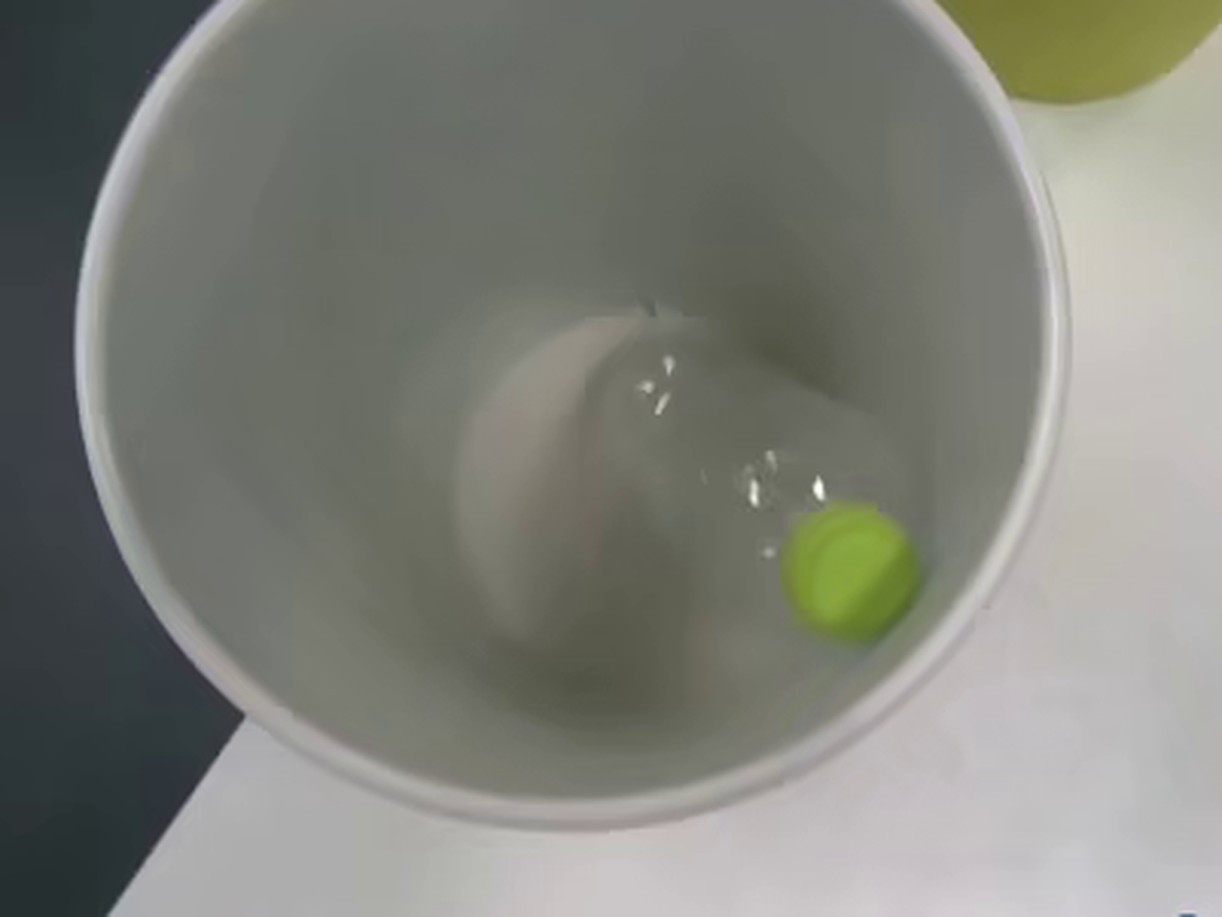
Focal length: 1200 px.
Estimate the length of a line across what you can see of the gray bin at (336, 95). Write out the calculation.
Real span ≈ 20.4 cm
Opposite edges: (77, 341), (1065, 341)
Span in the image = 1065 - 77 = 988 px
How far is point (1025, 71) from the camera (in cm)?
45.7
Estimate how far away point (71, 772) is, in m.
0.477
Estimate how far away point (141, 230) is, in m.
0.251
